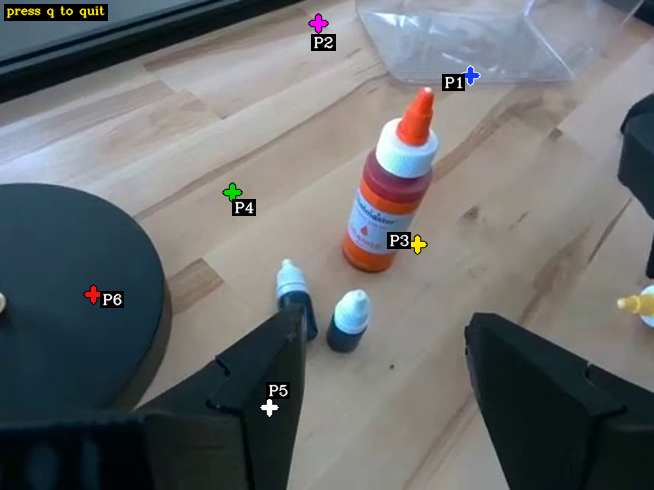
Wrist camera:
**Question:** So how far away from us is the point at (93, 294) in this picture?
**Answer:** 23.0cm

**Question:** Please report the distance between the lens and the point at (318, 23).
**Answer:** 46.3cm

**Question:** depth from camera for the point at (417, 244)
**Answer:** 31.4cm

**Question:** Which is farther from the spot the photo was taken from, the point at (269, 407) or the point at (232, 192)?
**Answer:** The point at (232, 192)

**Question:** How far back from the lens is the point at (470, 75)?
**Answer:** 45.3cm

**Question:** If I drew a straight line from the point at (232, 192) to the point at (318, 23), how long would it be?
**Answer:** 25.1cm

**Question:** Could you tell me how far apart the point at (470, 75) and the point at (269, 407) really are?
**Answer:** 46.2cm

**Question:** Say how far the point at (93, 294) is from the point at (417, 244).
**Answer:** 20.4cm

